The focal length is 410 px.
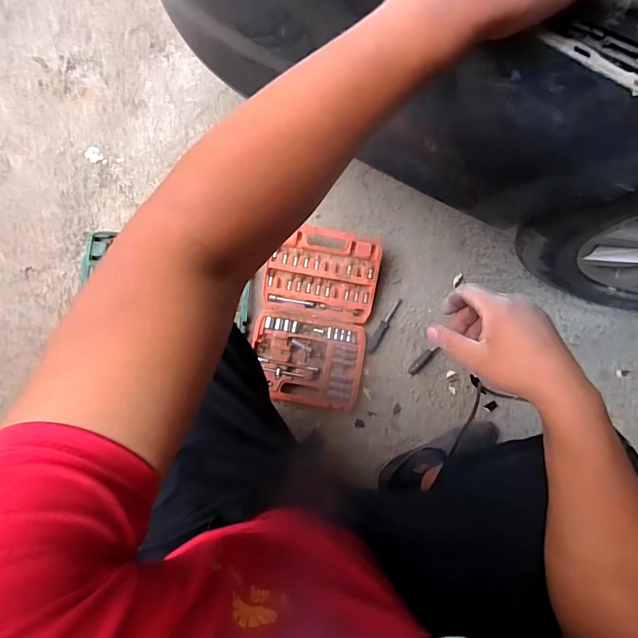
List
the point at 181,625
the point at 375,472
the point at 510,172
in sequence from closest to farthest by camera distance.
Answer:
1. the point at 181,625
2. the point at 510,172
3. the point at 375,472

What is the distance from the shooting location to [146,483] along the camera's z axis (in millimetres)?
218

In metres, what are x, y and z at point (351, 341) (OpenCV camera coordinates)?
(0.073, 0.050, 0.920)

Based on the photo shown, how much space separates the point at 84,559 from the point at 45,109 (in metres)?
1.207

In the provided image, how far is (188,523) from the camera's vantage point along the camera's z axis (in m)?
0.493

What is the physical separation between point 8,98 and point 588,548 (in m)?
1.447

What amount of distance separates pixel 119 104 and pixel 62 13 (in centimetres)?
30.8

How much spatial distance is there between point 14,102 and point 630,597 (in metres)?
1.464

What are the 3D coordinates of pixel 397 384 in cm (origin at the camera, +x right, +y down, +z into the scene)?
(18.0, 15.0, 93.7)

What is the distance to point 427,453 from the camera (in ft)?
2.746

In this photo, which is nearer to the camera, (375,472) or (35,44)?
(375,472)

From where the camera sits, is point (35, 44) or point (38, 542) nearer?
point (38, 542)

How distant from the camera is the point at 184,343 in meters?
0.245

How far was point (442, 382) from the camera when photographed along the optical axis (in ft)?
3.093

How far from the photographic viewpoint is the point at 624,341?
94.3cm

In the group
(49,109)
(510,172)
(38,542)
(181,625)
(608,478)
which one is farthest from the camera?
(49,109)

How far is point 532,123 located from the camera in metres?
0.405

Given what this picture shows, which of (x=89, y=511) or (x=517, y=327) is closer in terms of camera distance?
(x=89, y=511)

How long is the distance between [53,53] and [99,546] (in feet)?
4.301

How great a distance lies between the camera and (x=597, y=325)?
0.949 metres

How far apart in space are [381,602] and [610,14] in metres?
0.527

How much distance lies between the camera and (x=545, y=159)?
435mm

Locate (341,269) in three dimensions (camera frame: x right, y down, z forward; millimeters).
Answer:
(50, -112, 922)
